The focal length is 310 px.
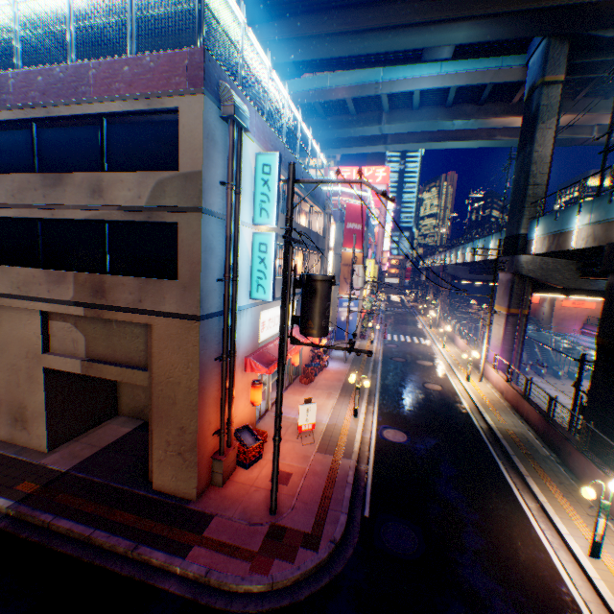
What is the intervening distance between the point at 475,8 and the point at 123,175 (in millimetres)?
25243

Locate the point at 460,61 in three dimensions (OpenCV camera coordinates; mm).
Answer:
(13926, -22169, 27766)

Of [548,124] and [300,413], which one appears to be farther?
[548,124]

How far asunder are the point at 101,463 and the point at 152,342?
17.2 ft

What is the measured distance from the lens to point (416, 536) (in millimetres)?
8961

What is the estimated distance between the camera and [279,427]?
8820 mm

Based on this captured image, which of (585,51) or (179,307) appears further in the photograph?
(585,51)

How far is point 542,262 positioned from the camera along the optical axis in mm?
22875

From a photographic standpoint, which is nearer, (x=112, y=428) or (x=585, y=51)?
(x=112, y=428)

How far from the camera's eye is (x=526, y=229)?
2355 centimetres

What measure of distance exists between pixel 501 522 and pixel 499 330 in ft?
62.7

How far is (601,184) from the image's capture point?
16.6 m

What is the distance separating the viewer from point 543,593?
7570 mm

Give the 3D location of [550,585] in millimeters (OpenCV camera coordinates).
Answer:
(6155, 7053, 7770)

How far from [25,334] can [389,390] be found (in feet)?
59.8

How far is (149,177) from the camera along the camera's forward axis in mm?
8672

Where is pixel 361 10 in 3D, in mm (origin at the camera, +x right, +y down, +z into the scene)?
(3840, -21036, 21750)

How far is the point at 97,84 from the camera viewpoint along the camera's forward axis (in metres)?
8.80

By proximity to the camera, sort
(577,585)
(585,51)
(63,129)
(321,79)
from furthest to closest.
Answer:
1. (321,79)
2. (585,51)
3. (63,129)
4. (577,585)

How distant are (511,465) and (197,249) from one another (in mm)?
14649

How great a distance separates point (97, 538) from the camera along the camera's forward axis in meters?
8.05

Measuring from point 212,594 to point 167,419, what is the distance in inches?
176

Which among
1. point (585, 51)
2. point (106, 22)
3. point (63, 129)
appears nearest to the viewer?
point (106, 22)
